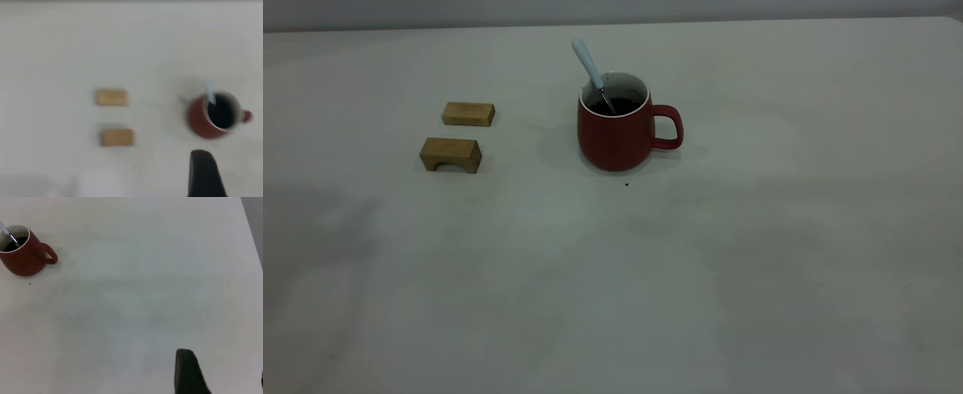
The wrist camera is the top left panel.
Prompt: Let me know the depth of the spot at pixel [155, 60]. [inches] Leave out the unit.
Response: 27.8

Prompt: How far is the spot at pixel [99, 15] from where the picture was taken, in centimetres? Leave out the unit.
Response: 72.3

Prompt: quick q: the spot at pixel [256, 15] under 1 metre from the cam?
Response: Yes

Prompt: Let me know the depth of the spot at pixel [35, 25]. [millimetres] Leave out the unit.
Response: 684

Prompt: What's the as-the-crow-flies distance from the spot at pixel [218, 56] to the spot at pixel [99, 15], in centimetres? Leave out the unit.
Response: 28.4

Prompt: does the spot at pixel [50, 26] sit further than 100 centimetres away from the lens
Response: No

